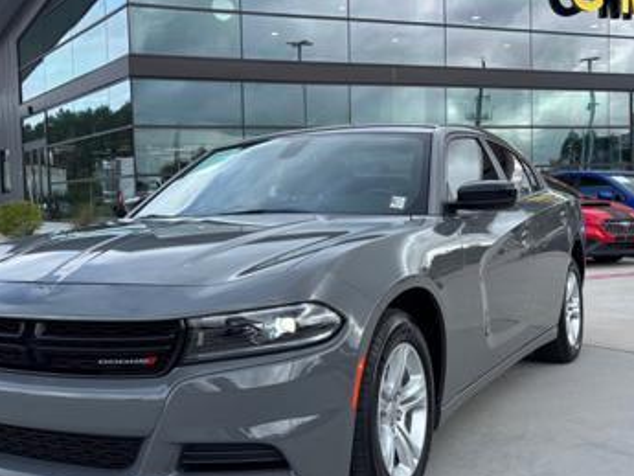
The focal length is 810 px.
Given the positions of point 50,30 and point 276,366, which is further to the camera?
point 50,30

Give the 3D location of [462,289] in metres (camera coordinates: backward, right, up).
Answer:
(-3.54, 0.61, -0.22)

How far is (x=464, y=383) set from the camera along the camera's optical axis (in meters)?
3.59

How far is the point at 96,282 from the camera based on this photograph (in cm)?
261

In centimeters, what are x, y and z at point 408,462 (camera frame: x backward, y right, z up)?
(-301, 33, -82)

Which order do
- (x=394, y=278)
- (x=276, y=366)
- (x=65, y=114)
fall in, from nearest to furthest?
(x=276, y=366)
(x=394, y=278)
(x=65, y=114)

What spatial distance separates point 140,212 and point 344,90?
15945 millimetres

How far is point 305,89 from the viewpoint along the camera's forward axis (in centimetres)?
1920

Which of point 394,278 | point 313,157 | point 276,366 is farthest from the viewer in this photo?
point 313,157

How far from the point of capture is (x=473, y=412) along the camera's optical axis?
14.2 feet

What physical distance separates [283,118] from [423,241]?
1599cm

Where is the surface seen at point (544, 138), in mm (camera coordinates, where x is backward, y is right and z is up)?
(-23304, 6226, 2728)

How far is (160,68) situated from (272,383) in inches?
621

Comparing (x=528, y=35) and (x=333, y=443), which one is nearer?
(x=333, y=443)

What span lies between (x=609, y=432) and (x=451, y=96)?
18252 mm

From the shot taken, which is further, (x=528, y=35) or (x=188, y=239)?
(x=528, y=35)

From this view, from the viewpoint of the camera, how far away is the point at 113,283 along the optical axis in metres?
2.58

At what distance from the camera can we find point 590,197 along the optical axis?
43.2 ft

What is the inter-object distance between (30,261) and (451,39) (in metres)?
19.8

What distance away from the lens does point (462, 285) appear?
3541 millimetres

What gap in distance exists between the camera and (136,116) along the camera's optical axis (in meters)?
17.2

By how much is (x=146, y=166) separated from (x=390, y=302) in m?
15.1

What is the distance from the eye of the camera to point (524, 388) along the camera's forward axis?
4883 millimetres
